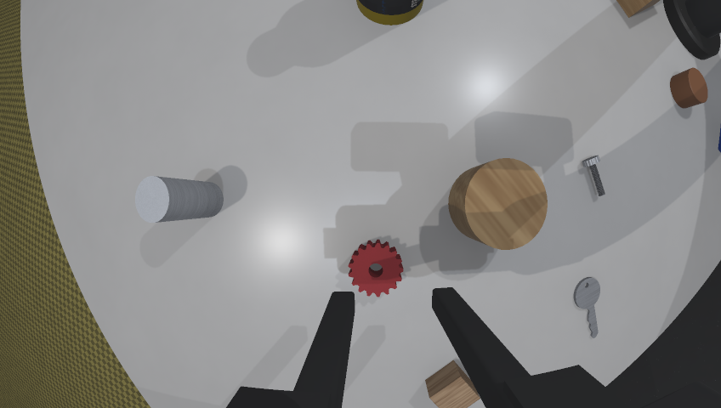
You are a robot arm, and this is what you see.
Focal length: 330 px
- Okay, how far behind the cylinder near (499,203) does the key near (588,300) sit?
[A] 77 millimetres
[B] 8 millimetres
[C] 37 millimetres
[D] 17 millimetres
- [C] 37 millimetres
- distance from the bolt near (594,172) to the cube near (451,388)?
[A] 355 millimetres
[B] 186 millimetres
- [B] 186 millimetres
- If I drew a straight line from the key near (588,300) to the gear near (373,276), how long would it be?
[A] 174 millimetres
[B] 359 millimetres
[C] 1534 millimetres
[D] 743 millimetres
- [A] 174 millimetres
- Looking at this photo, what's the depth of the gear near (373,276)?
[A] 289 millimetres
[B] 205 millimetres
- [B] 205 millimetres
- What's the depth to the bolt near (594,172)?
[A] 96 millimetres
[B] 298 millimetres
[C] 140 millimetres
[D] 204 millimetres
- [D] 204 millimetres
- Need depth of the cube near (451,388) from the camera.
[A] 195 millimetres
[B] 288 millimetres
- [A] 195 millimetres
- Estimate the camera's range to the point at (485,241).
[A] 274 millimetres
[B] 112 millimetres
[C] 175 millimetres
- [C] 175 millimetres
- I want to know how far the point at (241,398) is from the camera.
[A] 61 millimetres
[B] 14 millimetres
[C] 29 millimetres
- [A] 61 millimetres
